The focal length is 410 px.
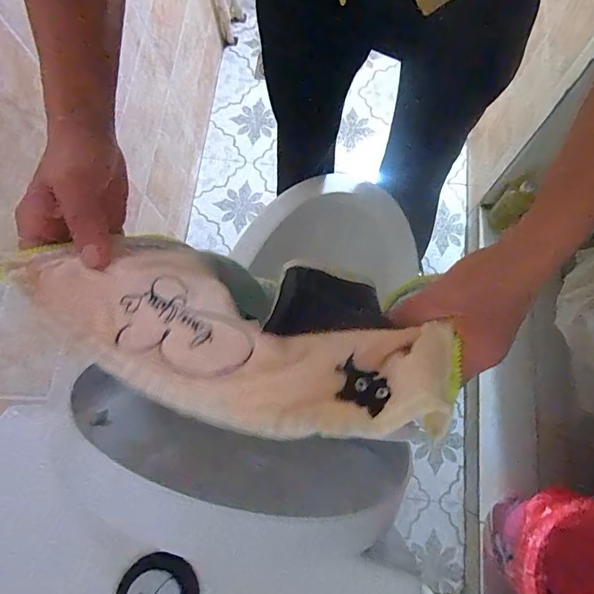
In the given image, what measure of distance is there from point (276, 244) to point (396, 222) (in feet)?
0.721

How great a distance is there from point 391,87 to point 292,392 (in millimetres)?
1243

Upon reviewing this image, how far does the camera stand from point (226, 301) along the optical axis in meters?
0.265

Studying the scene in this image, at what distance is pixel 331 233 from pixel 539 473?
693 millimetres

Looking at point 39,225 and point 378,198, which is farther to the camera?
point 378,198

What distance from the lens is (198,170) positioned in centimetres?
122.6

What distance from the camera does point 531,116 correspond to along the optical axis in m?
0.850

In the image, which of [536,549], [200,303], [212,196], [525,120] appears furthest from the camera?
[212,196]

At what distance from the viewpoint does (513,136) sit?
0.930 meters

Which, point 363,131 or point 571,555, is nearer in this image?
point 571,555

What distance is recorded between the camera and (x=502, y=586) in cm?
76.3

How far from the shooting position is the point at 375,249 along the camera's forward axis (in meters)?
0.731

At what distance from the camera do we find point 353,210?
739 millimetres

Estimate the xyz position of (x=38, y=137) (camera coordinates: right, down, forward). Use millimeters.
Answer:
(-353, -218, 588)

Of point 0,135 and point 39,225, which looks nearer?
point 39,225

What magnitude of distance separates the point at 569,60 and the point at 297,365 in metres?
0.839

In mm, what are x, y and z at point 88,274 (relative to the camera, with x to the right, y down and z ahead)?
(-136, -15, 279)

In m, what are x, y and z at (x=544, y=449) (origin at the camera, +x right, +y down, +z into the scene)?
(0.551, 0.340, 0.887)

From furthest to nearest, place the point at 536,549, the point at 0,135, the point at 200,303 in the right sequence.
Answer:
1. the point at 536,549
2. the point at 0,135
3. the point at 200,303

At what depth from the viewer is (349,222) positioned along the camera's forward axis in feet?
2.424

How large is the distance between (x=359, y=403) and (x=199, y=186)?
1.085 meters

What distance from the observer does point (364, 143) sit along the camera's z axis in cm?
129.1

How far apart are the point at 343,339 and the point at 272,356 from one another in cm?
4.8
